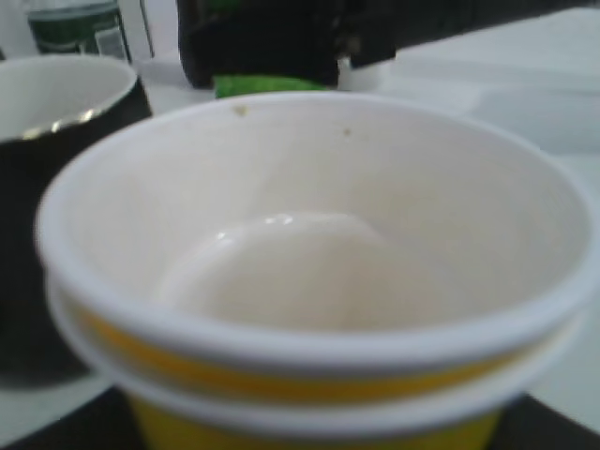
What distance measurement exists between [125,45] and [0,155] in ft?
0.767

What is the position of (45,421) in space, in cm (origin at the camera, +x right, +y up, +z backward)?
(-7.9, -6.6, -14.5)

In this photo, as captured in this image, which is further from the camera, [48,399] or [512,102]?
[512,102]

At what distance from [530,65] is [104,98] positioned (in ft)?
1.266

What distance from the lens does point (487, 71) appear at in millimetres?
414

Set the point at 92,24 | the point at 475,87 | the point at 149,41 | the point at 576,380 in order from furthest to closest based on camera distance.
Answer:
the point at 149,41
the point at 475,87
the point at 92,24
the point at 576,380

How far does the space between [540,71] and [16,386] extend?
43.0 centimetres

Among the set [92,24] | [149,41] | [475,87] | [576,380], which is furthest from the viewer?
[149,41]

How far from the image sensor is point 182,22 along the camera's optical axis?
15.07 inches

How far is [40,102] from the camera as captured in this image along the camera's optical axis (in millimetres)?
180

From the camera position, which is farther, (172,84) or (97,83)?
(172,84)

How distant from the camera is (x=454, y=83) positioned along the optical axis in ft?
1.285

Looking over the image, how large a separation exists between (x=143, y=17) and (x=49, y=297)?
42.6cm

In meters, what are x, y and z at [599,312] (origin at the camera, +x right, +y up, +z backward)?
(0.109, -0.037, -0.169)

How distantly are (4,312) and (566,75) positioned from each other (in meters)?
0.428

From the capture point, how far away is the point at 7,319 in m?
0.139

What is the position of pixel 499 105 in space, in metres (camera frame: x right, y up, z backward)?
(0.150, 0.078, -0.350)

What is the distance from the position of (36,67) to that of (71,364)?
11.1cm

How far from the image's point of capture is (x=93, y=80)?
0.174m

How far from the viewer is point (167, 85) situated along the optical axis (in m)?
0.417

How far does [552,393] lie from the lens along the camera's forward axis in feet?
0.473

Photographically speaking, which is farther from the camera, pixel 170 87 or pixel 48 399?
pixel 170 87

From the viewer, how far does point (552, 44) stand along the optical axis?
46.3 cm
